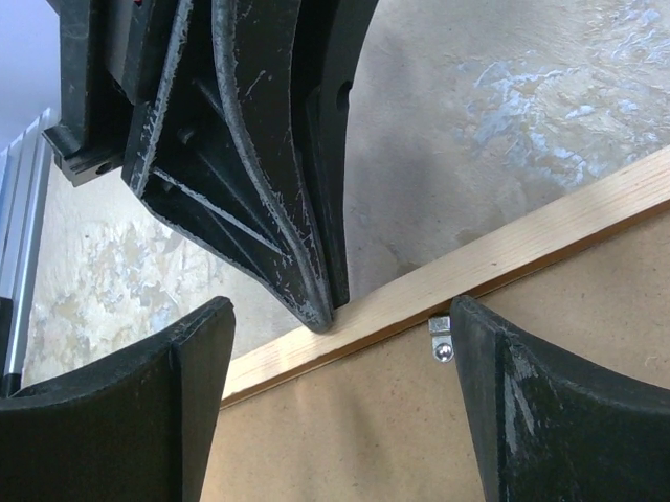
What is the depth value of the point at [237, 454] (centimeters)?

Roughly 18.8cm

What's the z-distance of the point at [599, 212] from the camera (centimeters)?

Roughly 13.6cm

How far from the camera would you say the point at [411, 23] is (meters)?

Roughly 0.223m

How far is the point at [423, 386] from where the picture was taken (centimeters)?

Roughly 15.4cm

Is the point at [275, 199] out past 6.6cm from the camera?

Yes

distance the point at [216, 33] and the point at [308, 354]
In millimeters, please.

Roughly 120mm

